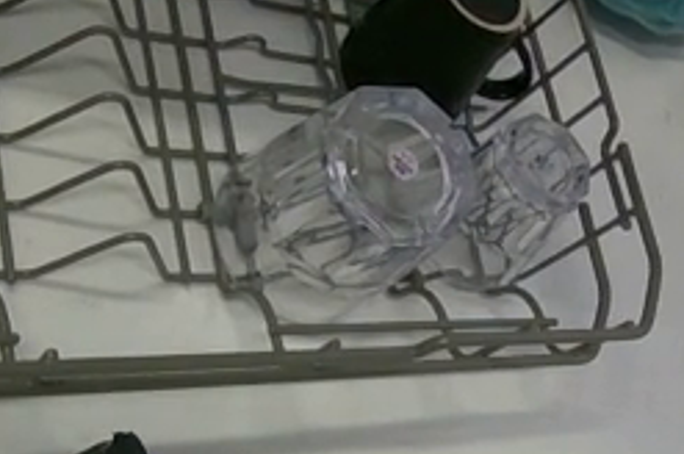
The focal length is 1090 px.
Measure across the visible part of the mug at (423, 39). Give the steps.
Physical size ≈ 9.4 cm
Edge pixels: (341, 66), (523, 8)
Size in pixels = √((523 - 341)² + (66 - 8)²) = 191 px
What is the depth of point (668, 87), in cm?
71.4
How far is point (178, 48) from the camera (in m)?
0.486
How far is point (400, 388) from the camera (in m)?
0.501
